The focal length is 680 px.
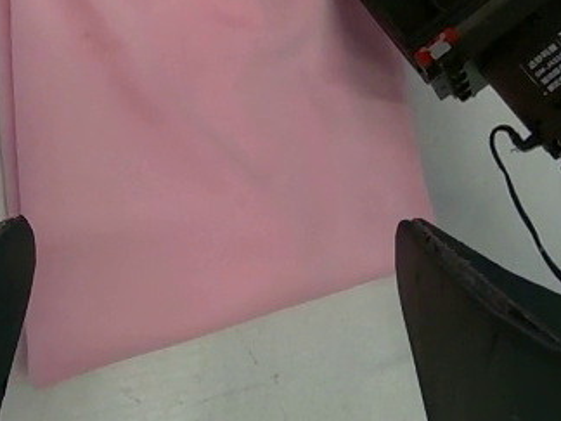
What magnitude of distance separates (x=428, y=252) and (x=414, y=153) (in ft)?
0.934

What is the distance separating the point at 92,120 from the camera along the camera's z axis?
259 mm

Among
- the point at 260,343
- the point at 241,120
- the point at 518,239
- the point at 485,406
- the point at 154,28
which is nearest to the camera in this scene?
the point at 485,406

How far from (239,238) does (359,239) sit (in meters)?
0.085

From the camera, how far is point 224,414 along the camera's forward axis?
1.018 feet

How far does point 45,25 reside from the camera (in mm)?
244

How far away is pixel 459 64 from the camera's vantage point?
0.308 metres

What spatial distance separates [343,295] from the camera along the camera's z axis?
1.219 ft

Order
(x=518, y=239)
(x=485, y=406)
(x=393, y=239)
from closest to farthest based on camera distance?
(x=485, y=406) < (x=393, y=239) < (x=518, y=239)

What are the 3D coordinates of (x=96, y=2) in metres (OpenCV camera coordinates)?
(-0.073, -0.082, 0.259)

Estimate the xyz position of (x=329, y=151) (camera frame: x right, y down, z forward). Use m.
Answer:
(0.025, -0.030, 0.348)

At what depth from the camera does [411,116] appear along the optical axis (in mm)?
408

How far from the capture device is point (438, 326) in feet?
0.409

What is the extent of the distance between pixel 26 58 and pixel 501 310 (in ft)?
0.656

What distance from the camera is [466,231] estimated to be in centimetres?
46.3

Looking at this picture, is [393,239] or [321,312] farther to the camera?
[393,239]

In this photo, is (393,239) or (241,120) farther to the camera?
(393,239)

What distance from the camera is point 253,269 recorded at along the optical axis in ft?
1.056

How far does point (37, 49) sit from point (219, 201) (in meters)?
0.104

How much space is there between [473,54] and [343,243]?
118 mm

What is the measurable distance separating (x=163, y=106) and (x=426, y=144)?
20.3 cm

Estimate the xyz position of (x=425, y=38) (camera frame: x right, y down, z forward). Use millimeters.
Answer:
(67, -79, 314)

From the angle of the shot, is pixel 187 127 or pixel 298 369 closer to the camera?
pixel 187 127
